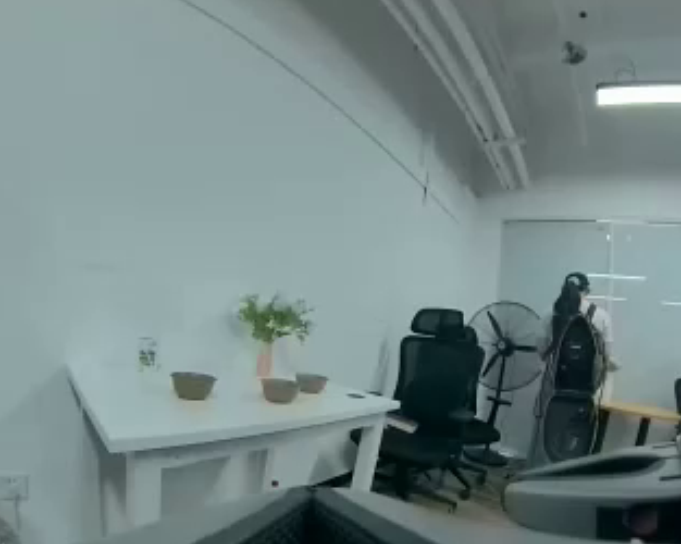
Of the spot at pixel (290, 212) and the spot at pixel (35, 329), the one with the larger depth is the spot at pixel (290, 212).
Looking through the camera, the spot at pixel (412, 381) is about 6.6 ft away.
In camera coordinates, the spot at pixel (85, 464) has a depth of 2.5 ft.
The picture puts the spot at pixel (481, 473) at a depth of 7.6 ft.
